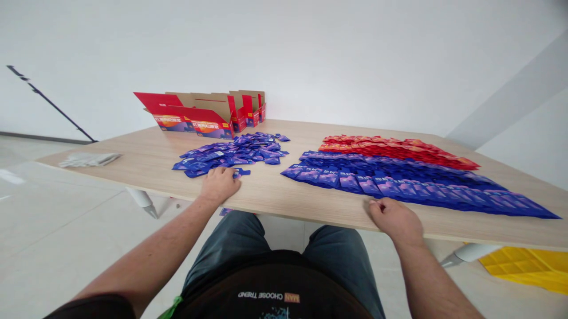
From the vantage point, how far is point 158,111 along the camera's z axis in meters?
0.76

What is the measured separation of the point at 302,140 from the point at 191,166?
57.9 centimetres

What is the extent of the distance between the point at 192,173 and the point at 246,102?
68.6cm

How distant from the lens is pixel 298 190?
44.9cm

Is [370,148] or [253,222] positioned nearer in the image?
[253,222]

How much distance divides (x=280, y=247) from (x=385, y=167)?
909 millimetres

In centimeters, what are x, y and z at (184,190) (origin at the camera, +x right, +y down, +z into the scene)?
(-31.0, 13.0, 44.3)

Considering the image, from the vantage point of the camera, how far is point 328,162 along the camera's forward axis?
57.7 centimetres

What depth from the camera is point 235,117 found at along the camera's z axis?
82.1 centimetres

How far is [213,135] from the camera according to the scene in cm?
77.6

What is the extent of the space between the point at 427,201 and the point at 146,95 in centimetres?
128.9

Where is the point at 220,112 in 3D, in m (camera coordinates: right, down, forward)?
(-0.391, -0.407, 0.880)

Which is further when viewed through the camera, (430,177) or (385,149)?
(385,149)

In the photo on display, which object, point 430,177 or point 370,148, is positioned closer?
point 430,177

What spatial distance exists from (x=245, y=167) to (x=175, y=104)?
2.023 ft

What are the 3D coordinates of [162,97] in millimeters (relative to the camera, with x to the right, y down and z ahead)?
(-604, -421, 697)

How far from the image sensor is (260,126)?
46.07 inches

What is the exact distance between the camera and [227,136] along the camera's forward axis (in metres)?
0.76

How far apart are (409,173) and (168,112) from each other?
1189 mm

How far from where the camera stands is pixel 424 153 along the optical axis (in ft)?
1.98

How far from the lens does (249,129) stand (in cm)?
108.7
